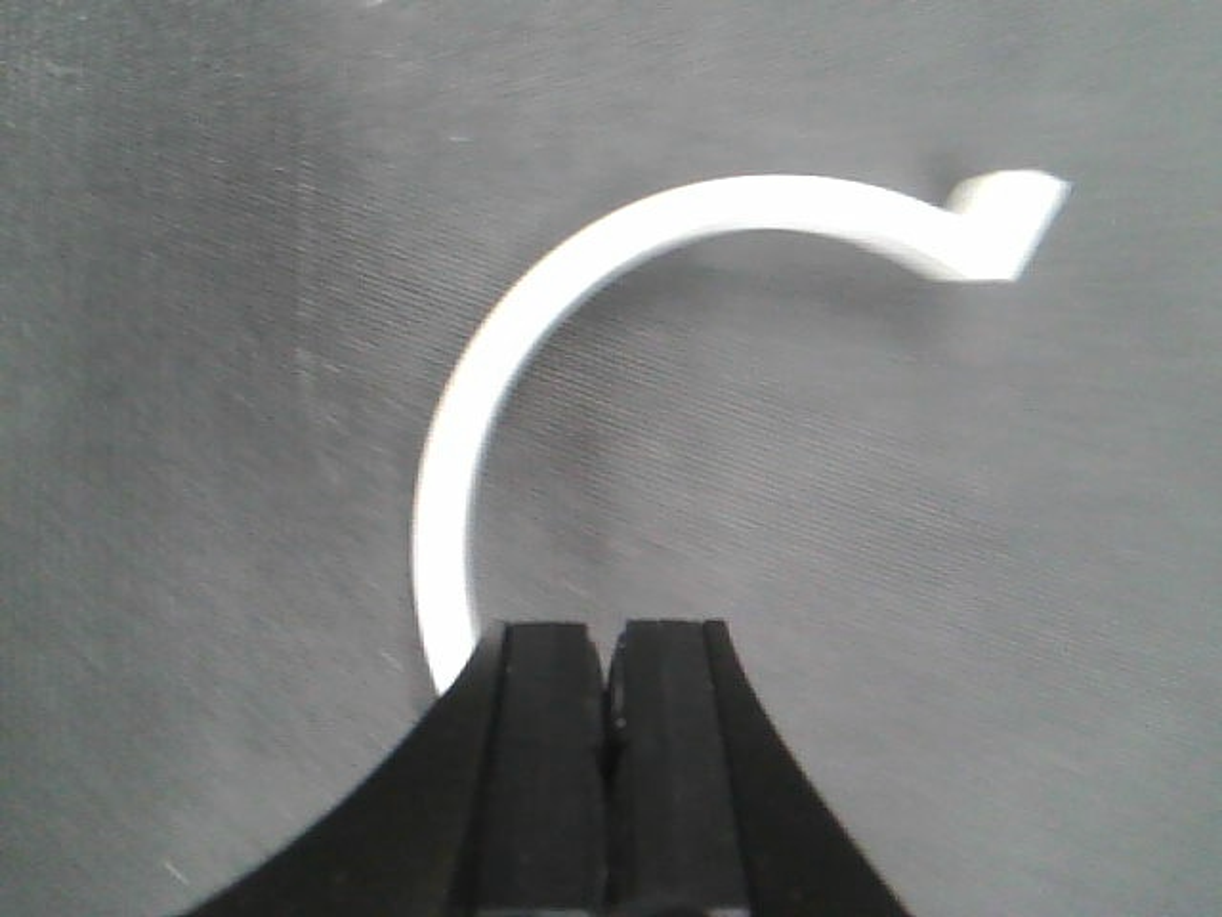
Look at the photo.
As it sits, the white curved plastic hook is 0.9 in tall.
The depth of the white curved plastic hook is 7.9 in.
